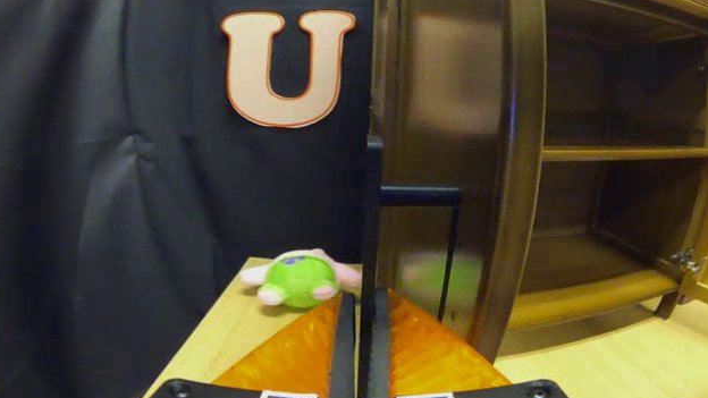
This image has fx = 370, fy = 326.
**Distance of the surface at (485, 331) from the lens?
[a] 226 millimetres
[b] 375 millimetres
[c] 136 millimetres
[d] 624 millimetres**
c

**How much distance separates the camera from the surface at (325, 11)?
[a] 413 millimetres
[b] 1423 millimetres
[c] 767 millimetres**
c

**Give me the depth of the surface at (321, 67).
[a] 819 millimetres
[b] 1472 millimetres**
a

**How far away from the viewer does the green plush toy near (300, 277) sit?
[a] 670 millimetres
[b] 242 millimetres
[c] 403 millimetres
[d] 1115 millimetres**
a

**Estimate depth: the surface at (548, 301).
[a] 546 millimetres
[b] 346 millimetres**
a

**which is nearer, the surface at (123, 98) or the surface at (626, 84)
[a] the surface at (626, 84)
[b] the surface at (123, 98)**
a

**How far back from the lens is the surface at (276, 222)?
[a] 7574 millimetres
[b] 1973 millimetres
[c] 1007 millimetres
[d] 3866 millimetres**
c

